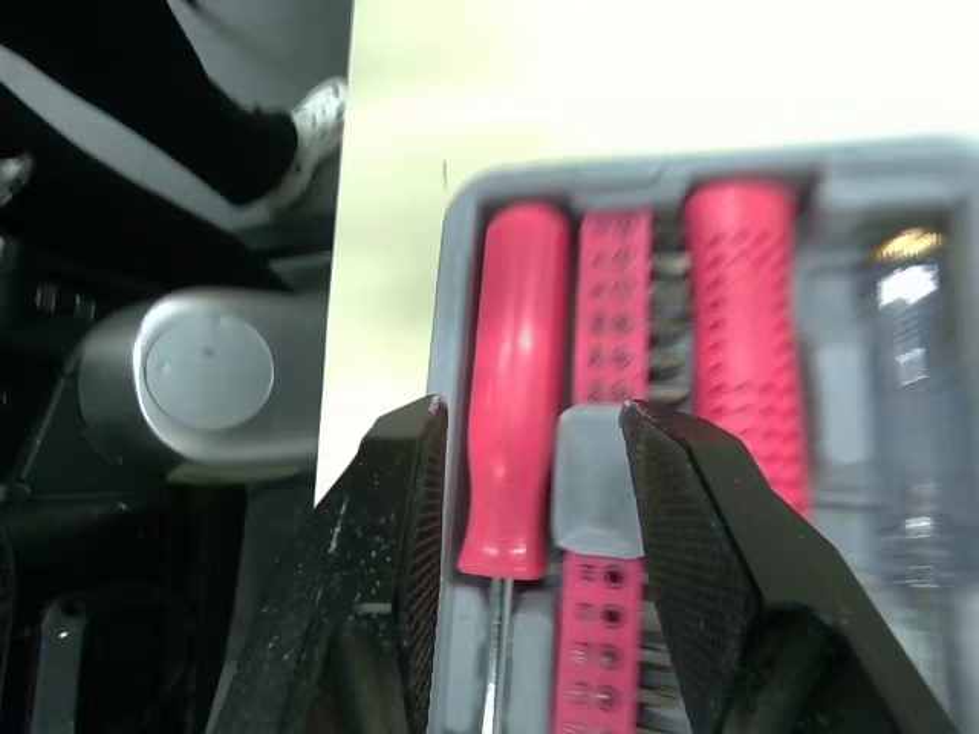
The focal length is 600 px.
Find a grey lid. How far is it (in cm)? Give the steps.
Location: (592, 503)
Edge pixels: (580, 405), (599, 554)
Size in pixels = √((599 − 580)² + (554 − 405)²) = 150 px
Physical size ≈ 3.1 cm
Depth = focal length × physical size ÷ size in pixels = 600 × 3.1 ÷ 150 = 12.4 cm
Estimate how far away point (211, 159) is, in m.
0.862
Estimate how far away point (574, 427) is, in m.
0.131
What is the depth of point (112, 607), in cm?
22.9
